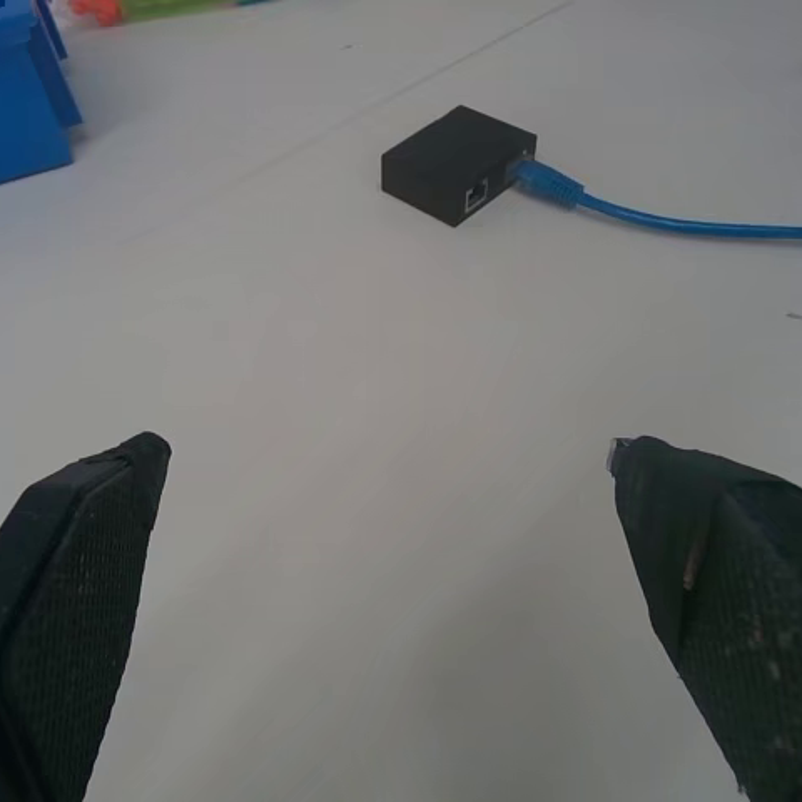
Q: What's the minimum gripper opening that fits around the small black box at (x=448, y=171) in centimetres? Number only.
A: 5.7
